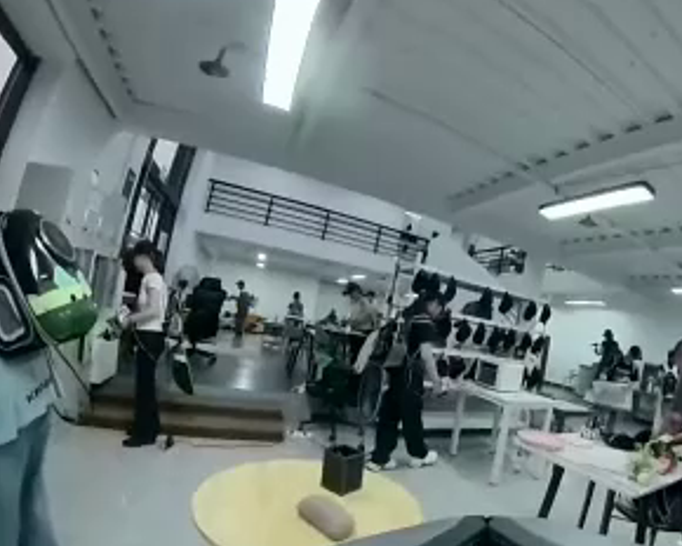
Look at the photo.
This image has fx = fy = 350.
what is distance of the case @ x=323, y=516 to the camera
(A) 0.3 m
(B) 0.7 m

B

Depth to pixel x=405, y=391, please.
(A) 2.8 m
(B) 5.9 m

A

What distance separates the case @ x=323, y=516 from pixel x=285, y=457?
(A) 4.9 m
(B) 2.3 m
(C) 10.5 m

B

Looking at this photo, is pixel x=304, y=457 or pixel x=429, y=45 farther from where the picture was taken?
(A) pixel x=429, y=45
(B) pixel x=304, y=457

B

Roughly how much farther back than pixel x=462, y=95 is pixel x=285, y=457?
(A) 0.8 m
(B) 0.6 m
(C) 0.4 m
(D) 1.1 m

C

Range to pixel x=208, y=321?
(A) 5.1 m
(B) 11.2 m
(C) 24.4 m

A

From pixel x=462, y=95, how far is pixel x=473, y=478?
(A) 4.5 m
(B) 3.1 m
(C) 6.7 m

B

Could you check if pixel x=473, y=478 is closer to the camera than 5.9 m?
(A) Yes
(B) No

A

